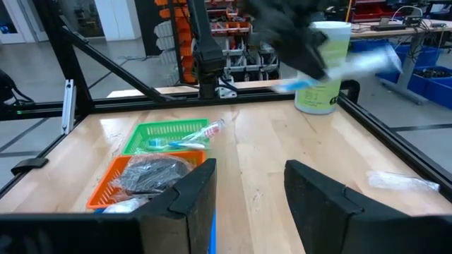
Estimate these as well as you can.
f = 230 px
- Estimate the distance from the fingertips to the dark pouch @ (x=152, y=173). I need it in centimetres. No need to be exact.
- About 25 cm.
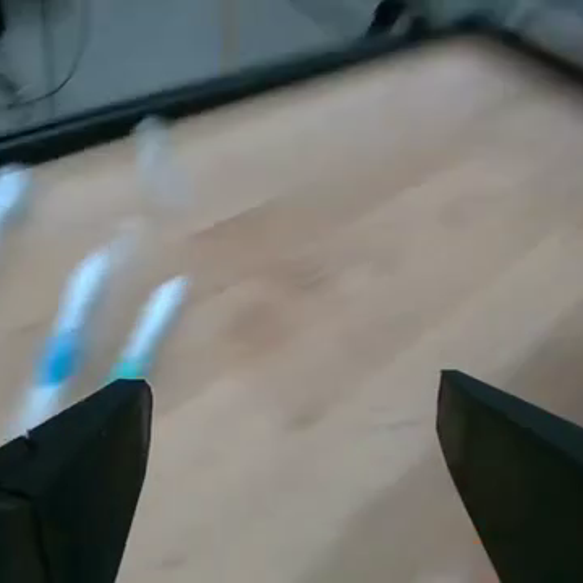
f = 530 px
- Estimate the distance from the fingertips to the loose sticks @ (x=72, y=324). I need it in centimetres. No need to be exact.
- About 20 cm.
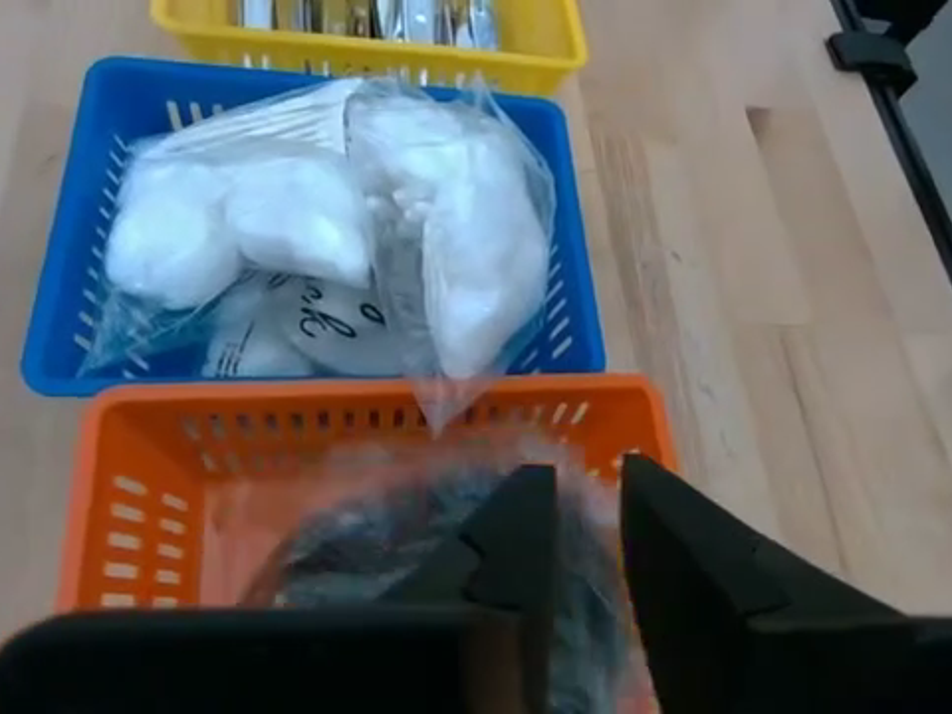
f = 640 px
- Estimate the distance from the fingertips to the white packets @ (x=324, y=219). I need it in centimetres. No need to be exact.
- About 11 cm.
